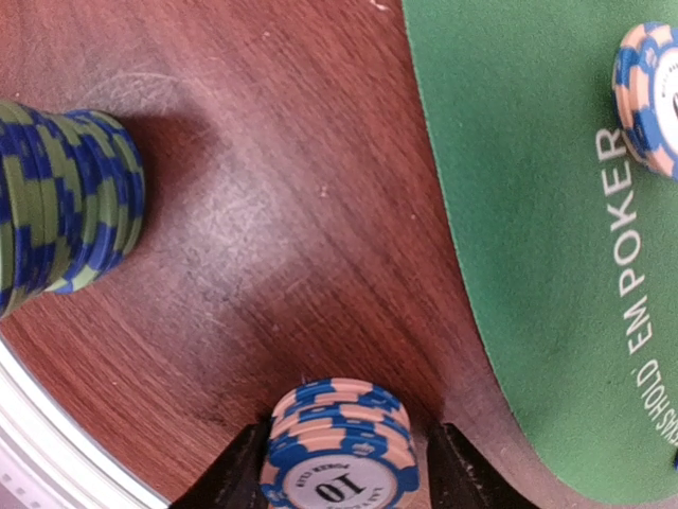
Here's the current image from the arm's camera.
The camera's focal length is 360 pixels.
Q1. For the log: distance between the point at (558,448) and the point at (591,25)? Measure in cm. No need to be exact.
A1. about 13 centimetres

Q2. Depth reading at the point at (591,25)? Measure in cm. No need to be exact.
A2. about 6 centimetres

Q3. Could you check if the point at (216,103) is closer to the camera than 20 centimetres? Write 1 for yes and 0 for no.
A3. 1

